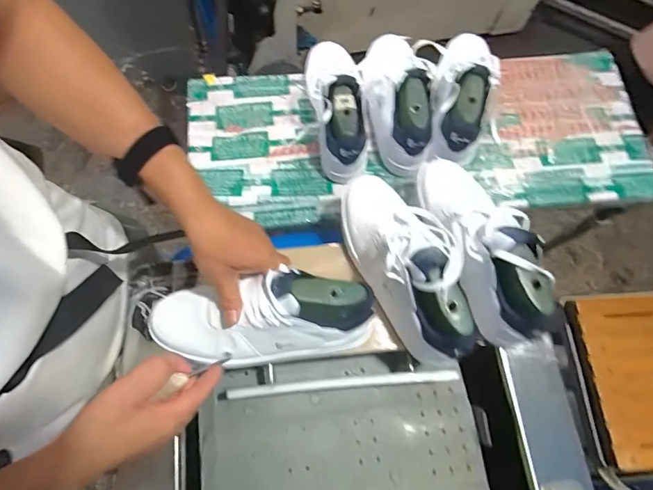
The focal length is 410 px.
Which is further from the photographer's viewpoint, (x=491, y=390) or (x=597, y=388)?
(x=597, y=388)

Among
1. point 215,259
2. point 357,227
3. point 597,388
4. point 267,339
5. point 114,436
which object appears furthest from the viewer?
point 597,388

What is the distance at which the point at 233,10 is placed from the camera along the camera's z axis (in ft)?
3.279

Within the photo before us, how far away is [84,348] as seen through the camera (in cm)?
41.2

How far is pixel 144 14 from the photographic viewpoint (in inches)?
48.61

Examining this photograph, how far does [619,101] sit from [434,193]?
462mm

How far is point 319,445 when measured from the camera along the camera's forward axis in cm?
59.4

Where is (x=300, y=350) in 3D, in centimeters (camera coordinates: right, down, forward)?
(-3.5, 13.3, 51.8)

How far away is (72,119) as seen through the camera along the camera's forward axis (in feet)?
1.205

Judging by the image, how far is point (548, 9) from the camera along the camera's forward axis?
5.365ft

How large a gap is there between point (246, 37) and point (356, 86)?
562mm

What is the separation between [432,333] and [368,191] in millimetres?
212

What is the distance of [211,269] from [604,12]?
5.801 feet

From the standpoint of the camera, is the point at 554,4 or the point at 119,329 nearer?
the point at 119,329

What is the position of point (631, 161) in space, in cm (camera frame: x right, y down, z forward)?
(53.9, -14.7, 76.5)

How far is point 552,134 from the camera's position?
789 mm

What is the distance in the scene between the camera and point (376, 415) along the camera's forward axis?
2.016 ft

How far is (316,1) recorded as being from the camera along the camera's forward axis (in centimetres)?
104.9

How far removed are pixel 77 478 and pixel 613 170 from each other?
893 mm

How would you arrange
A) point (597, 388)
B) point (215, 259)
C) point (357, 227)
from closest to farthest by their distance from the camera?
1. point (215, 259)
2. point (357, 227)
3. point (597, 388)

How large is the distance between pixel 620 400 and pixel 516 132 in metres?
0.490

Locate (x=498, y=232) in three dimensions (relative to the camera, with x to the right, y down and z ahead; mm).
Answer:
(208, -15, 516)

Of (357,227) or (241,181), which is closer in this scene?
(357,227)
